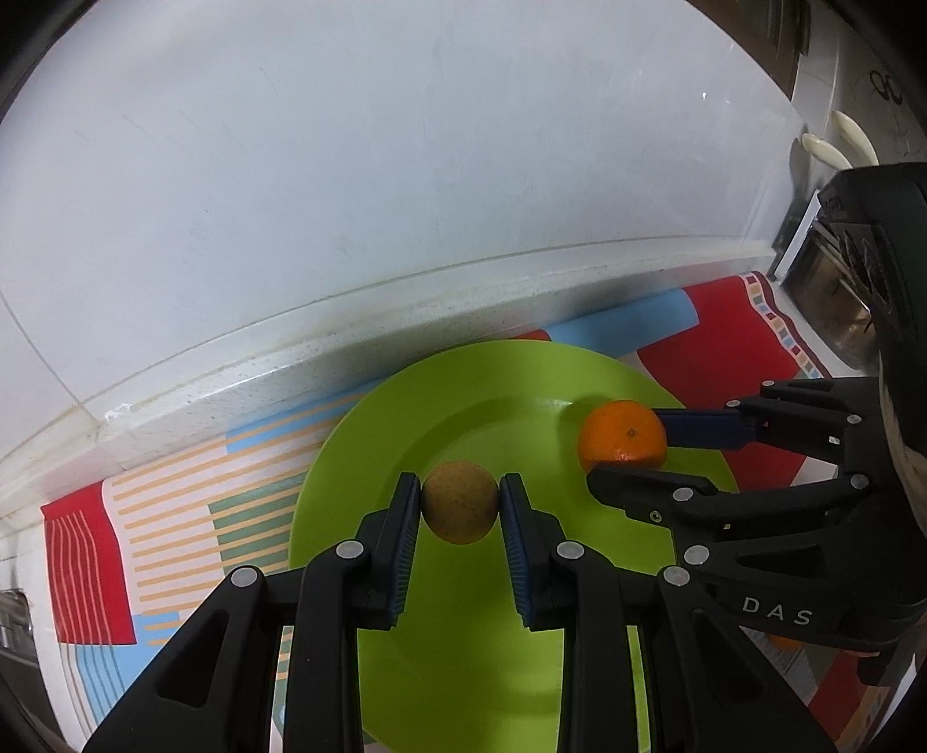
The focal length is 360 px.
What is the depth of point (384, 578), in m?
0.070
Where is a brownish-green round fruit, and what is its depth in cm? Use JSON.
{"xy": [458, 490], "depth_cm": 10.4}
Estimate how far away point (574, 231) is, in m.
0.187
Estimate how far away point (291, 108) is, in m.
0.082
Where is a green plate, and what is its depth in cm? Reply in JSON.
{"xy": [458, 675], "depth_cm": 10.8}
